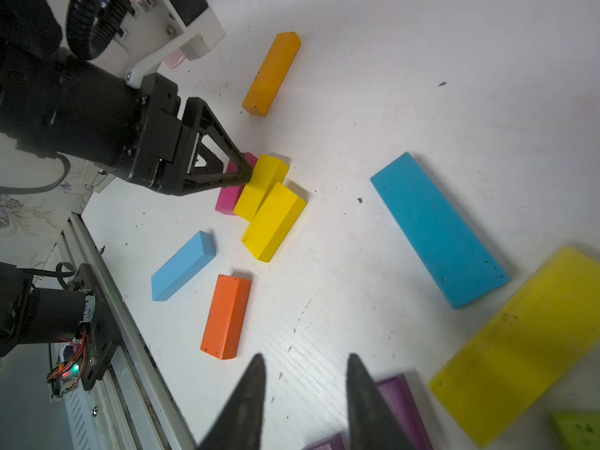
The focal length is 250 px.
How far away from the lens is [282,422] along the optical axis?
17.3 centimetres

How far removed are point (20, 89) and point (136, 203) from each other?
28.3cm

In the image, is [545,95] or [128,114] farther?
[128,114]

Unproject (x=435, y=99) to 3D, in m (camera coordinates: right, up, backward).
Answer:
(0.098, 0.084, -0.181)

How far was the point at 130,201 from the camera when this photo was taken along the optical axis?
40.8cm

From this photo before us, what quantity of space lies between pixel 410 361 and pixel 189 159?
188 millimetres

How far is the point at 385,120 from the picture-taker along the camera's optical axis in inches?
7.81

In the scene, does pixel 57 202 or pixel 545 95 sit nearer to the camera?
pixel 545 95

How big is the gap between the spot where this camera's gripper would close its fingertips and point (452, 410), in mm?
82

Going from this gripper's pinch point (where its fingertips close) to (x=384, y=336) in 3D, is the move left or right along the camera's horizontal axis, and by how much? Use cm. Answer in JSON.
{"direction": "right", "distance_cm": 5.1}

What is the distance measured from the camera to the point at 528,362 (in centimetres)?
11.1

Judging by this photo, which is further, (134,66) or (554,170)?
(134,66)

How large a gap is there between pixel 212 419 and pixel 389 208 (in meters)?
0.207

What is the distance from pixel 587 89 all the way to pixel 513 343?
0.135m

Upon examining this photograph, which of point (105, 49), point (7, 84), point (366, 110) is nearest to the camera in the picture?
point (7, 84)

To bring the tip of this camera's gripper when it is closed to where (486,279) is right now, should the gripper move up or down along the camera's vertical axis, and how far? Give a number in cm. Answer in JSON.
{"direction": "up", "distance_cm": 2.5}

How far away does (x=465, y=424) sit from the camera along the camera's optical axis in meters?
0.116

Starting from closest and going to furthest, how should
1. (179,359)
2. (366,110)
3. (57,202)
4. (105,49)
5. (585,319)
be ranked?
(585,319) < (105,49) < (366,110) < (179,359) < (57,202)

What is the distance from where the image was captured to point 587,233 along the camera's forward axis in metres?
0.121

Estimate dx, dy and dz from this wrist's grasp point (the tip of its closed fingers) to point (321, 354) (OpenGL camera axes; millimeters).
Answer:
(14, -32, -77)

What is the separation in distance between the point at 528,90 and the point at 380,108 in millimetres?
90

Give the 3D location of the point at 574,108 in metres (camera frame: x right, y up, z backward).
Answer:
(0.150, 0.059, -0.137)

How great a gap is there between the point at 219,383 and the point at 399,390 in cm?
14.9

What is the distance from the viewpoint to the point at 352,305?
171mm

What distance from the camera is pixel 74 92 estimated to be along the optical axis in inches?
5.79

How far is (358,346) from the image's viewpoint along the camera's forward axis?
161 millimetres

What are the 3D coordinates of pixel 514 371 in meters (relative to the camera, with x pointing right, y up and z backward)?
(0.095, -0.061, -0.112)
